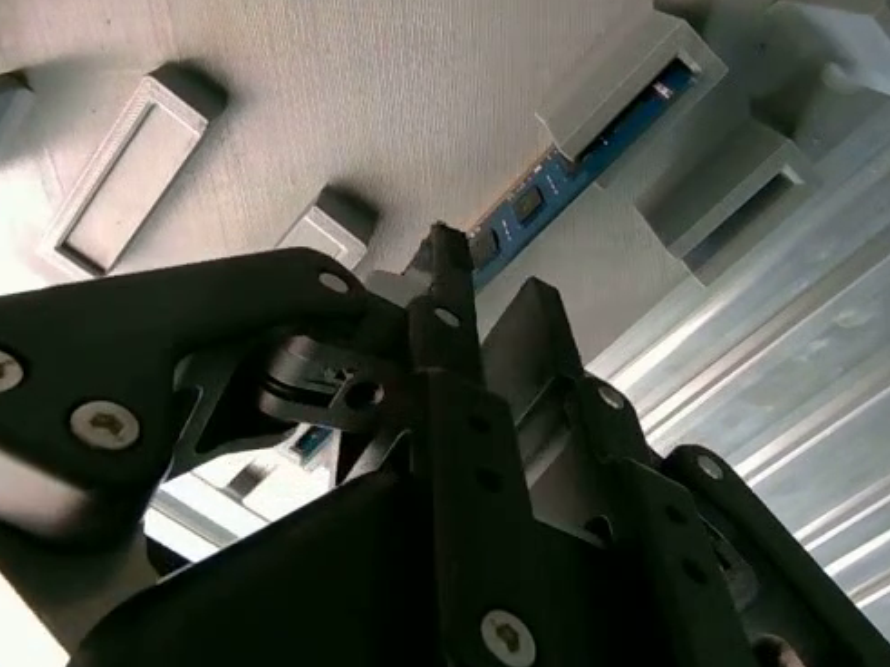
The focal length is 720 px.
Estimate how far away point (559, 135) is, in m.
0.16
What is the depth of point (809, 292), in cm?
20.5
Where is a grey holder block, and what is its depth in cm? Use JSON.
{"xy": [162, 125], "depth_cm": 16.8}
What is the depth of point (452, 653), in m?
0.06
